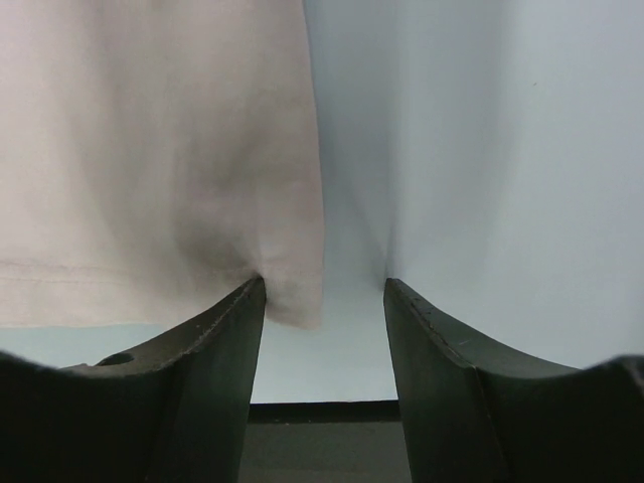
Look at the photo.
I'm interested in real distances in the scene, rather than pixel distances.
Question: Estimate the distance that separates point (468,128) and point (596,142). Reply in plain English.
Answer: Around 44 mm.

Question: Estimate the distance that separates point (239,83) and point (629,27). Reply in plain English.
Answer: Around 119 mm.

Question: Estimate the distance that separates point (84,224) and point (198,233). Reply in plain English.
Answer: Around 42 mm.

